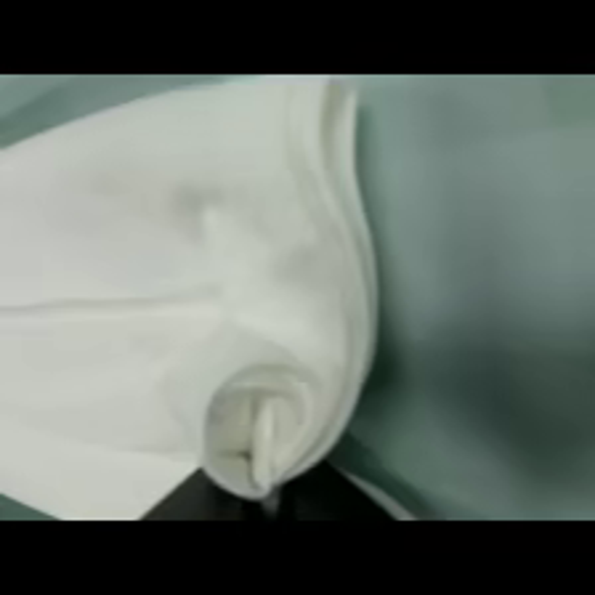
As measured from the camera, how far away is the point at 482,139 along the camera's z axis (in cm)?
12.8

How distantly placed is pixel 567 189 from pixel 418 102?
1.42 inches

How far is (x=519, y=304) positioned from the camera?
14.1 cm

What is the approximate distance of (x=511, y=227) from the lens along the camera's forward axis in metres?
0.133

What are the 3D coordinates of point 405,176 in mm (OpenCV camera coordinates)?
(34, -36, 143)

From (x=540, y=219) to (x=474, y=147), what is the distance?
21 mm

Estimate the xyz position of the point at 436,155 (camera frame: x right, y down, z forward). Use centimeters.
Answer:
(4.0, -3.9, 13.6)

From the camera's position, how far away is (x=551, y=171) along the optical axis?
0.403 feet

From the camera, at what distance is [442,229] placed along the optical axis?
144 mm

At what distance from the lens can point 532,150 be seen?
123 mm

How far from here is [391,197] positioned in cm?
14.8

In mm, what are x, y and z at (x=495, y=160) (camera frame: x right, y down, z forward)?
(50, -36, 128)

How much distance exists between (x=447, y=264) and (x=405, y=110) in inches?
1.48

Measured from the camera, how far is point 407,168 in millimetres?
142

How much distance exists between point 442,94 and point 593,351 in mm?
65

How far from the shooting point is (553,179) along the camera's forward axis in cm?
12.3

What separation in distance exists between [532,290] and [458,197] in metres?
0.027
